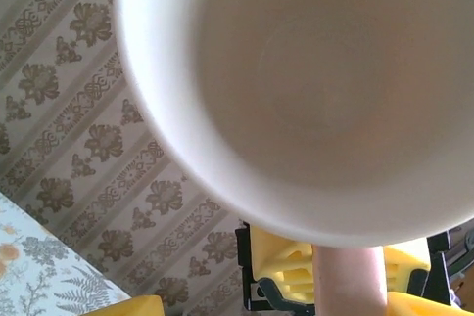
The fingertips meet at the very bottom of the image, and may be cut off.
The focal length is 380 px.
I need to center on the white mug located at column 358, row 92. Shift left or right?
right
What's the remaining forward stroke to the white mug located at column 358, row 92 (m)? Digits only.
0.038
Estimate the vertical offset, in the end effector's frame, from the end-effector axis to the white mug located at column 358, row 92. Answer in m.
up: 0.045
